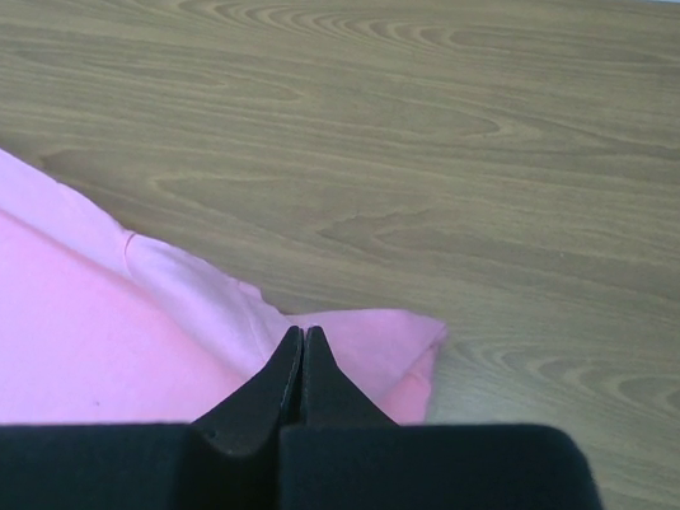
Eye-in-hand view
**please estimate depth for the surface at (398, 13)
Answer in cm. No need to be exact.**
~42 centimeters.

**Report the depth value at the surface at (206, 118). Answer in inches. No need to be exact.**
~16 inches.

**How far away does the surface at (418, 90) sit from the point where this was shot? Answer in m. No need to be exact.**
~0.38 meters.

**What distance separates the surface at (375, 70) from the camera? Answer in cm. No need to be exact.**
~40 centimeters.

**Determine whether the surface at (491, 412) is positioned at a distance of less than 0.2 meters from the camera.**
No.

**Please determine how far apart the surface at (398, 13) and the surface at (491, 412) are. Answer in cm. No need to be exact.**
~32 centimeters.

